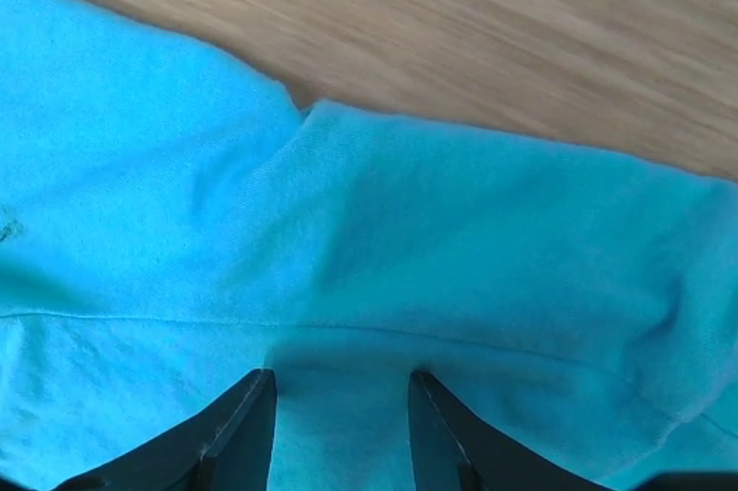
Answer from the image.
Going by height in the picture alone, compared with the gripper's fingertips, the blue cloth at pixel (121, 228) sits higher.
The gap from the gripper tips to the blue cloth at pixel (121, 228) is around 73 mm.
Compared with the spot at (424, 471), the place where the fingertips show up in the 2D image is higher.
